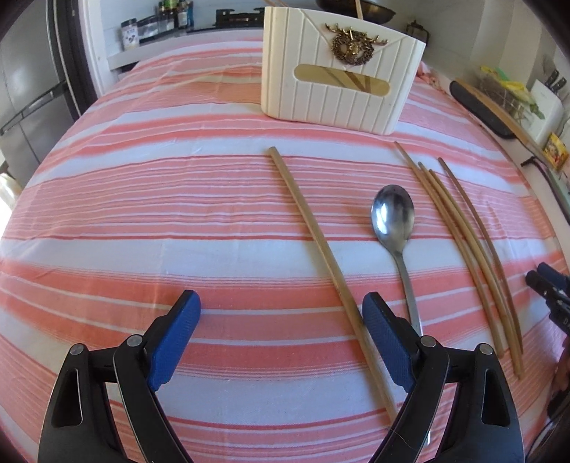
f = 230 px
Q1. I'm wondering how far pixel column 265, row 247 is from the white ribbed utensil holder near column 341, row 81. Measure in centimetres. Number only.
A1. 17.3

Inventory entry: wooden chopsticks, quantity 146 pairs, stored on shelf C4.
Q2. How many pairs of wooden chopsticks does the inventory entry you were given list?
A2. The entry lists 146 pairs of wooden chopsticks.

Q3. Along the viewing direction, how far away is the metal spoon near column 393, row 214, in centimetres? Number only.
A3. 13.9

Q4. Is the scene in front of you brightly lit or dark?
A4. Brightly lit

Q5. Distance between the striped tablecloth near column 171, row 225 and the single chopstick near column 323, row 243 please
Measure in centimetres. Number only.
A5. 10.0

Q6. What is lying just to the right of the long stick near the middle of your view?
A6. A metal spoon

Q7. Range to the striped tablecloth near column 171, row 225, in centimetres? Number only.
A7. 13.8

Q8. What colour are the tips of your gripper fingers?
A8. Blue

